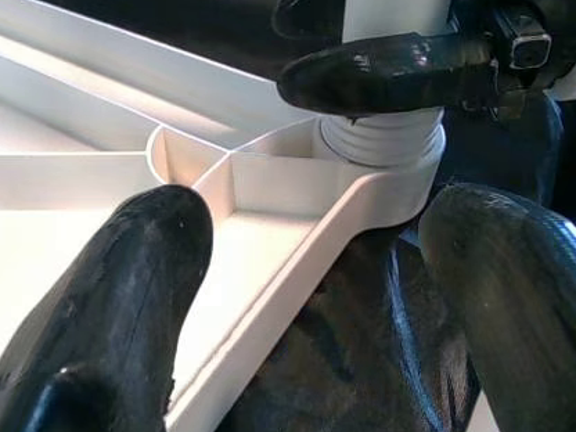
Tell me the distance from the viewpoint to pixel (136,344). 0.066 m
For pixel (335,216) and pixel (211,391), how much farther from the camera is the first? 0.037 m
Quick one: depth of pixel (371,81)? 0.184 m
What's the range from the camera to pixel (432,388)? 0.193 m
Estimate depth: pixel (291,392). 0.190 m
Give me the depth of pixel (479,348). 0.083 m
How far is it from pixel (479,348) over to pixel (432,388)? 0.118 m
